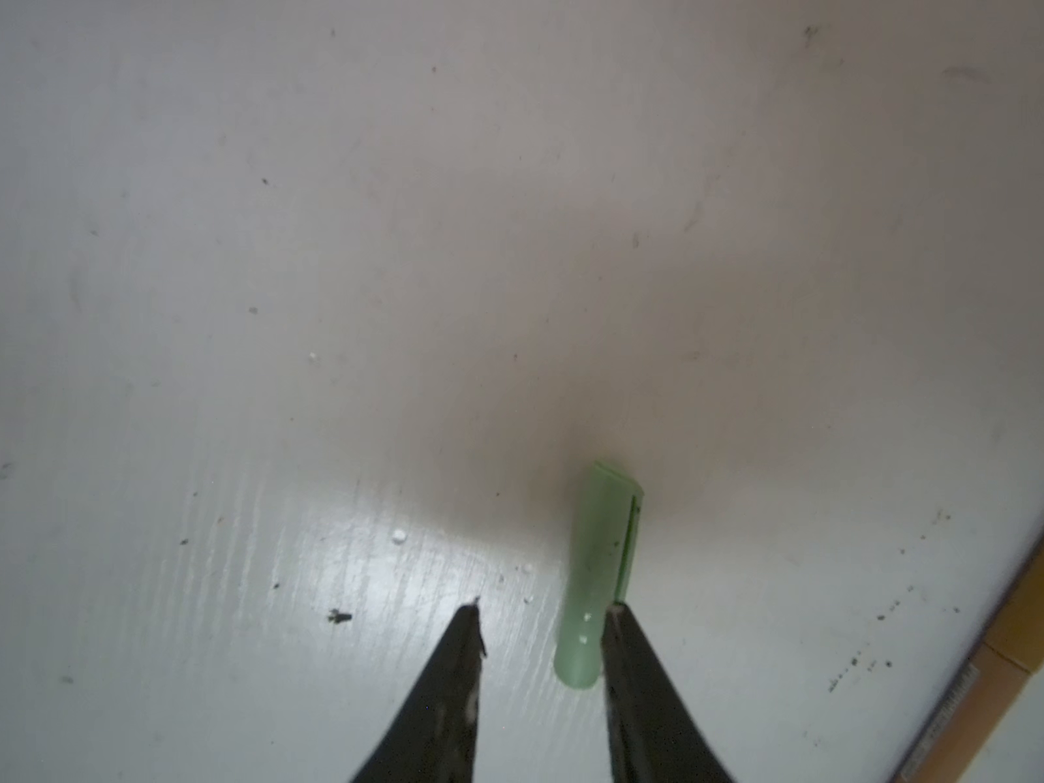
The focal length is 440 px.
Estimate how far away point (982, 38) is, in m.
0.124
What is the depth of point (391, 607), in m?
0.123
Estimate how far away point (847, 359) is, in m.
0.130
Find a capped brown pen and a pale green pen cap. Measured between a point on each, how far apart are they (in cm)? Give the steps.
Capped brown pen: at (1039, 597), depth ≈ 13.9 cm
Pale green pen cap: at (599, 549), depth ≈ 12.5 cm
Difference across the image ≈ 14.3 cm
Depth difference = 13.9 - 12.5 = 1.4 cm
Straight-line distance = √(difference across the image² + depth difference²) = √(14.3² + 1.4²) = 14.4 cm
